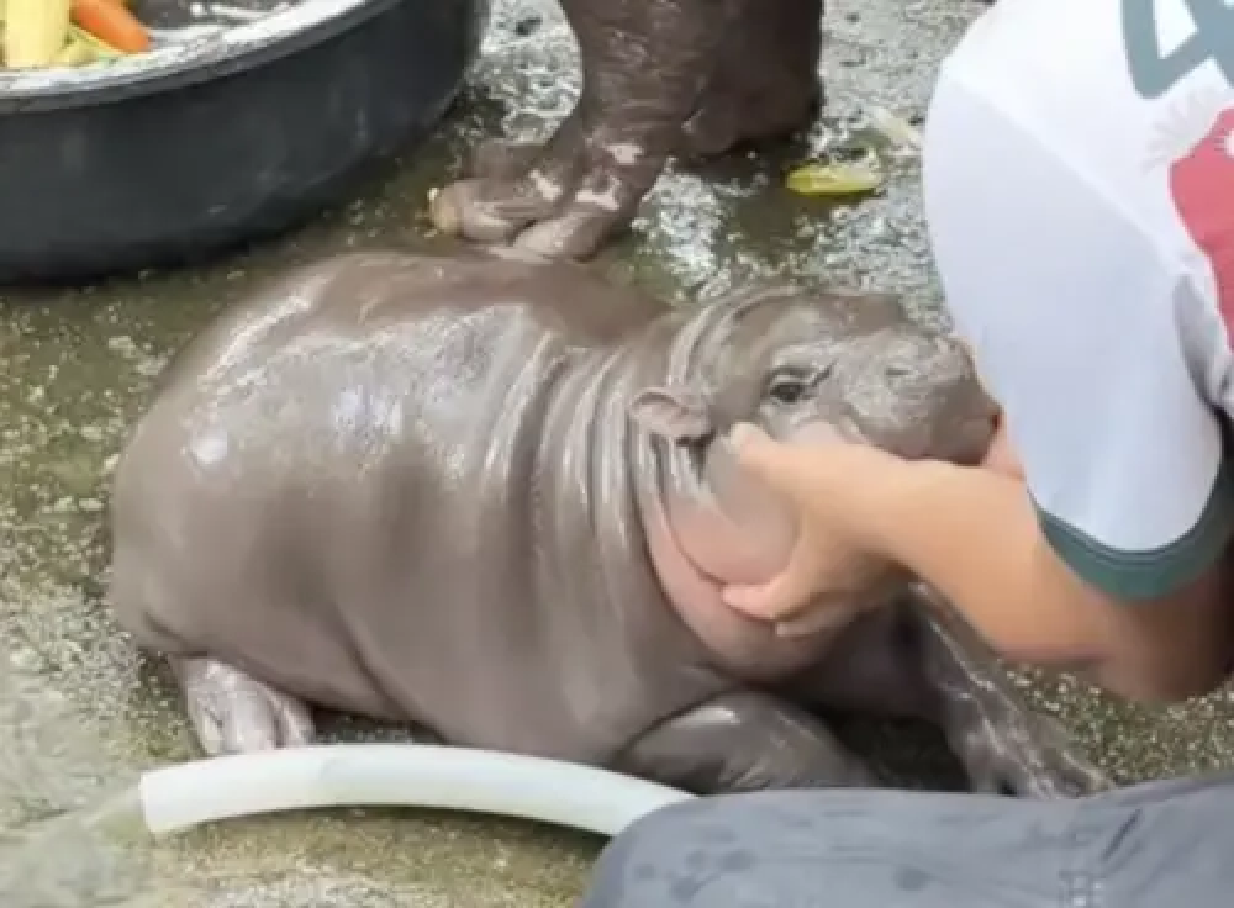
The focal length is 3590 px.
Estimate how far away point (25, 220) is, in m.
3.124
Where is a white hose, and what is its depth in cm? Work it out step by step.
Location: (396, 785)
Opposite edges: (139, 785), (692, 795)
Size in pixels = sqrt((692 - 139)**2 + (795 - 785)**2) = 553 px
Physical size ~ 39.9 cm
Distance = focal length * physical size / size in pixels = 3590 * 39.9 / 553 = 259.0 cm
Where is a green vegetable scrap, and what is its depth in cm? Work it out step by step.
Location: (835, 178)
Opposite edges: (786, 181), (882, 176)
Size in pixels = sqrt((882 - 786)**2 + (181 - 176)**2) = 96 px
Physical size ~ 9.0 cm
Distance = focal length * physical size / size in pixels = 3590 * 9.0 / 96 = 336.6 cm
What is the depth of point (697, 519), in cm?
247.1
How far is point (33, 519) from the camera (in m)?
2.912
